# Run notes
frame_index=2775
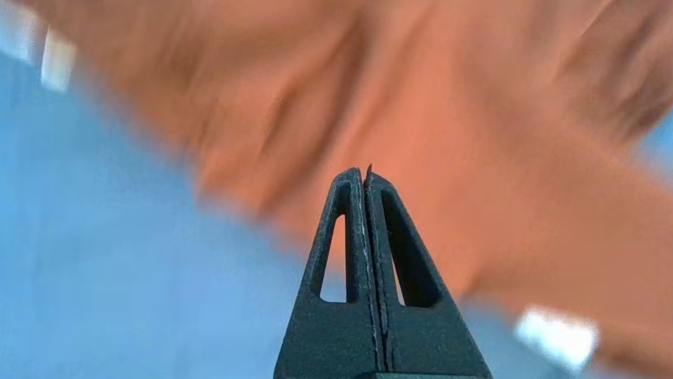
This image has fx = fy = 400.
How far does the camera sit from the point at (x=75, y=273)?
226mm
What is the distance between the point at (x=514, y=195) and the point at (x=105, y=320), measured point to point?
285mm
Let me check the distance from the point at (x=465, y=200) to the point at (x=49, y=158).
264mm
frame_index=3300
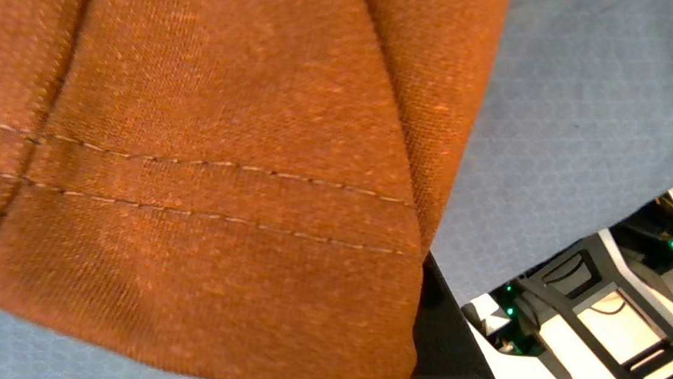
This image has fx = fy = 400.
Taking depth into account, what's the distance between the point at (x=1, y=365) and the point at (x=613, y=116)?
260mm
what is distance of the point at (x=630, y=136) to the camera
153mm
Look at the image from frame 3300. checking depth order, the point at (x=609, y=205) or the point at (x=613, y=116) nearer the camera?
the point at (x=613, y=116)
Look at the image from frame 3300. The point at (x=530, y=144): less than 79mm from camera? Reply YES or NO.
NO
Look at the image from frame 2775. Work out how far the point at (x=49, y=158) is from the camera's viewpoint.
220mm
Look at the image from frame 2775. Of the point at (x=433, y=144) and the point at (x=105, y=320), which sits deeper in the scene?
the point at (x=433, y=144)
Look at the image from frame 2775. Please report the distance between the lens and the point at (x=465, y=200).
284mm
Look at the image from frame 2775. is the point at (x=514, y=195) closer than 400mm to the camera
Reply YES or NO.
YES
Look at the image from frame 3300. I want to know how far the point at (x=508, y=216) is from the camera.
161mm
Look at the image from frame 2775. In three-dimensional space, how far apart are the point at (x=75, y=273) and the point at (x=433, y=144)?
238mm
